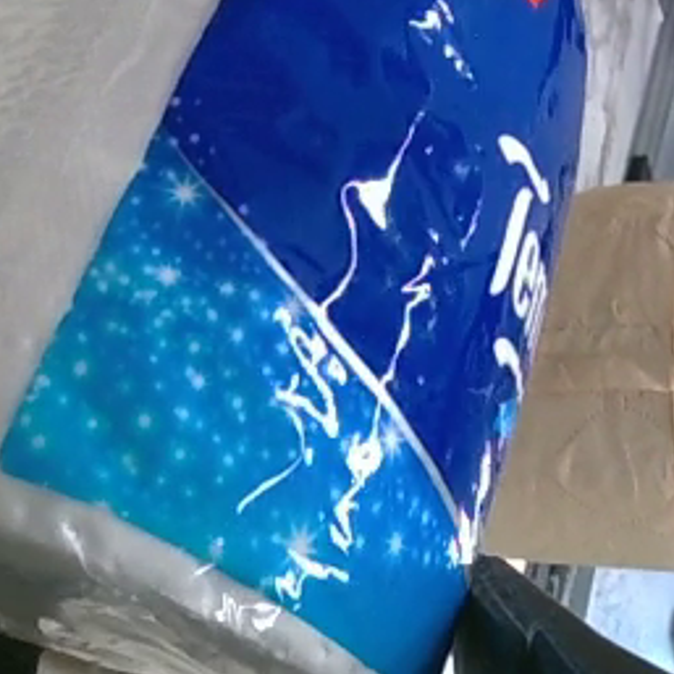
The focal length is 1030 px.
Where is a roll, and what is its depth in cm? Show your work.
Location: (620, 439)
Endpoints: (598, 563), (640, 188)
Apparent size = √((640 - 598)² + (563 - 188)²) = 377 px
Actual size ≈ 10.0 cm
Depth = focal length × actual size / apparent size = 1030 × 10.0 / 377 = 27.3 cm
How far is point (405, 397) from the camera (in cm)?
11.6
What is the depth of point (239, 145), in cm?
10.5
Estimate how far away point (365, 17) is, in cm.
11.6
